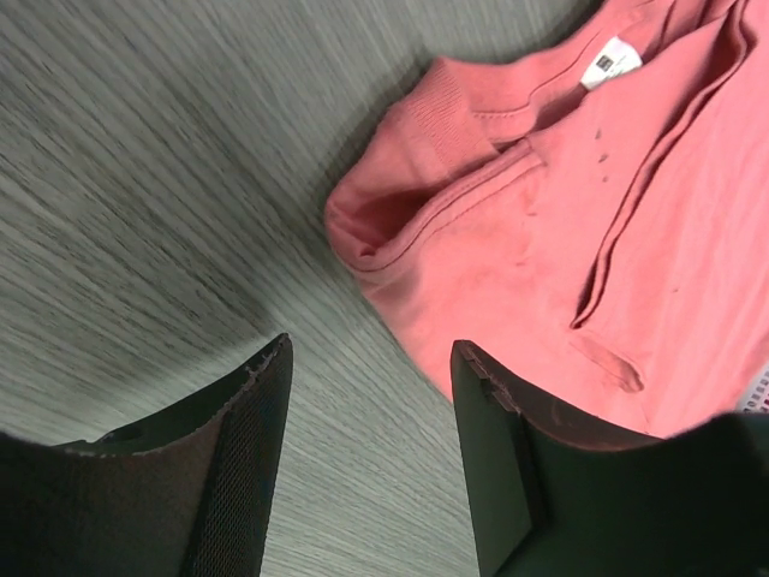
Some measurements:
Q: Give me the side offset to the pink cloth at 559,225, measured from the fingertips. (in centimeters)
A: I'd say 8.5 centimeters right.
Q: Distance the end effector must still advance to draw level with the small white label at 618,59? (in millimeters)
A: I'd say 122 millimeters.
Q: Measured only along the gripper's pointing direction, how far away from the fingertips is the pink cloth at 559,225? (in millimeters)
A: 81 millimeters along the approach axis.
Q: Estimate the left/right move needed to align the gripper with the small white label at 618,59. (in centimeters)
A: Looks like 10.4 centimeters right.
